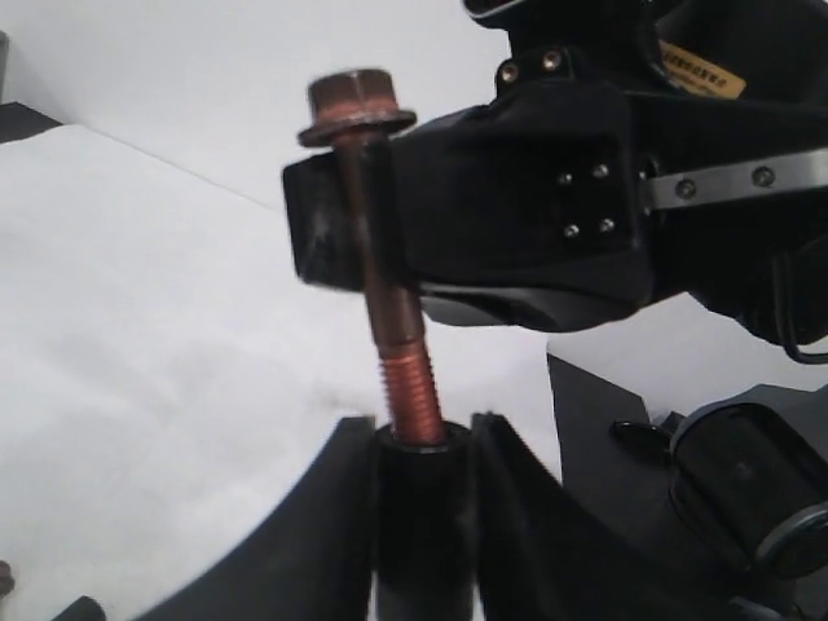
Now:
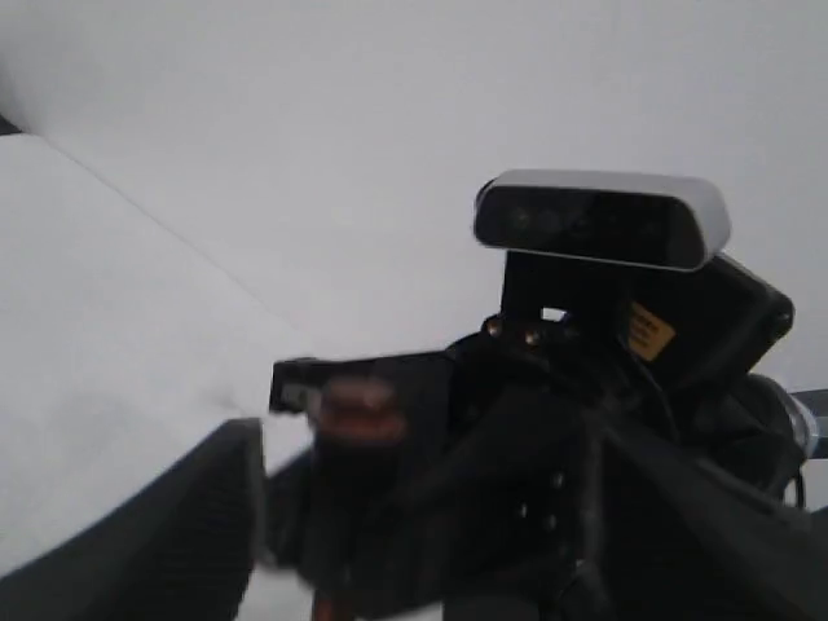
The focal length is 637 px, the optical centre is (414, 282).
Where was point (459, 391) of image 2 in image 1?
moved
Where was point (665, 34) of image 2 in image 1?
out of view
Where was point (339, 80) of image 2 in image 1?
out of view
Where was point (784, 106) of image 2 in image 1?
out of view
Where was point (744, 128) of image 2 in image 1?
out of view
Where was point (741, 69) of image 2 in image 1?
out of view
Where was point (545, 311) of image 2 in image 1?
moved
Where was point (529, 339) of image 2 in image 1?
moved
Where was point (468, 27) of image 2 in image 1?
out of view
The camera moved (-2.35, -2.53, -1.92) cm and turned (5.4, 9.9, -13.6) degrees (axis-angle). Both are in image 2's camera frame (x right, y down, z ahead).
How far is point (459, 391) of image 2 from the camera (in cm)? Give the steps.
In image 1: it moved, so can't triangulate
Depth by eye ≈ 19.2 cm
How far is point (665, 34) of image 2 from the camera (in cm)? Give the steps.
In image 1: out of view, so can't triangulate
Depth by eye ≈ 49.2 cm
